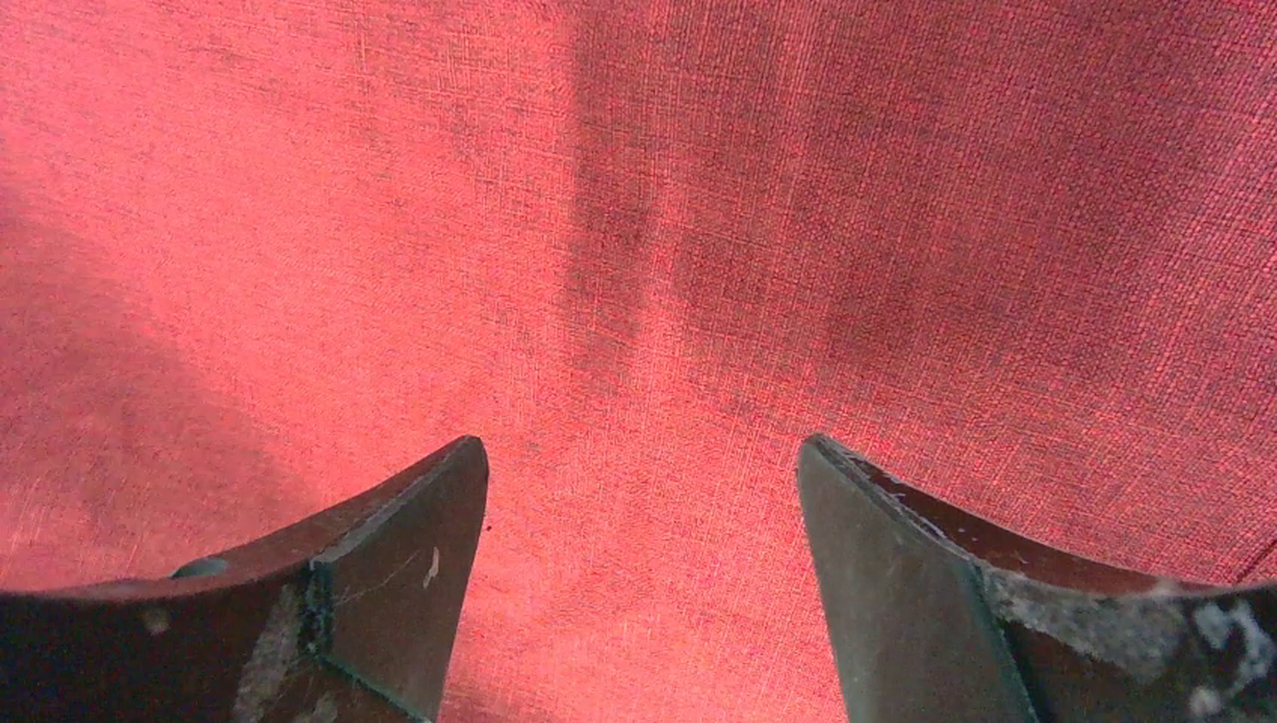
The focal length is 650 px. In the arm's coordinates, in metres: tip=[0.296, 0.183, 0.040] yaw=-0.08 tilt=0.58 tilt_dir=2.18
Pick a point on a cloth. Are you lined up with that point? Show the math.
Cloth: at (649, 237)
Spot straight below the gripper: (694, 383)
Gap right in the picture ≈ -0.012 m
Gap up in the picture ≈ 0.039 m
Picture right, in the arm's axes = (cos(yaw), sin(yaw)) = (cos(-0.08), sin(-0.08)) = (0.997, -0.080)
Picture up, in the arm's axes = (-sin(yaw), cos(yaw)) = (0.080, 0.997)
Move = gap right × picture right + gap up × picture up = -0.012 × (0.997, -0.080) + 0.039 × (0.080, 0.997) = (-0.009, 0.040) m
Goal = tip + move = (0.296, 0.183) + (-0.009, 0.040) = (0.287, 0.223) m
Length of the move = √((-0.009)² + 0.040²) = 0.041 m
Lined up (within 0.02 m)? 0.041 ≥ 0.02, so no
